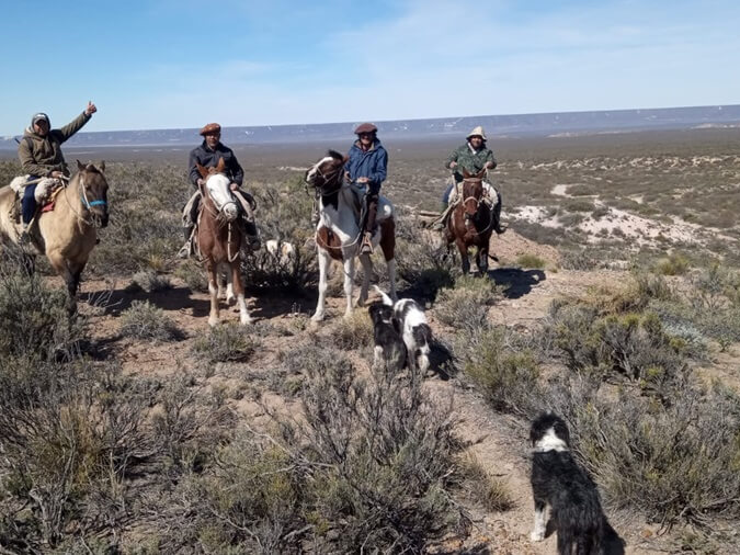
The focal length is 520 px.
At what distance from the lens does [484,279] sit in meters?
8.30

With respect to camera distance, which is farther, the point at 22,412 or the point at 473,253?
the point at 473,253

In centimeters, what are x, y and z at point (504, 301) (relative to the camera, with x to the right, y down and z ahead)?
(206, 36, 830)

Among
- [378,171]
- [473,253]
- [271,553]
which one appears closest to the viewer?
[271,553]

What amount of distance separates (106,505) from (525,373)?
358 cm

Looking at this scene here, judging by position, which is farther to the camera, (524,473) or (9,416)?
(524,473)

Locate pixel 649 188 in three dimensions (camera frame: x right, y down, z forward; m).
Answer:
(19.98, -6.43, 39.57)

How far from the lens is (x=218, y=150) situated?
24.2ft

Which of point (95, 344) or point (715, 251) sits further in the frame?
point (715, 251)

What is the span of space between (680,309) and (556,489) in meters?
5.62

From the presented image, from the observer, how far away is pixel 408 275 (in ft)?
30.2

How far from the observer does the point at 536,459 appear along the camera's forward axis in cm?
330

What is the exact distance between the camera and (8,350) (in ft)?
15.4

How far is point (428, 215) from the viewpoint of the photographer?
10744 mm

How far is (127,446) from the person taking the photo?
363cm

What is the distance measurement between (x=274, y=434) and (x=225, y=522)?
948 millimetres

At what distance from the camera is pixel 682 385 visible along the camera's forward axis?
500 centimetres

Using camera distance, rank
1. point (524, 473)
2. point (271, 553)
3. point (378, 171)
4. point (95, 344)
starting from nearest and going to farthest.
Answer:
point (271, 553), point (524, 473), point (95, 344), point (378, 171)

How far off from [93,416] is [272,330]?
3.21m

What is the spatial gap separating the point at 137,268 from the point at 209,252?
3.55 meters

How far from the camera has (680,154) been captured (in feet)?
205

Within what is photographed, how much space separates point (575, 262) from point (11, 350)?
1064 cm

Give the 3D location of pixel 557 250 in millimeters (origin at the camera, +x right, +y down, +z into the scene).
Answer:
(5357, -775, 15623)
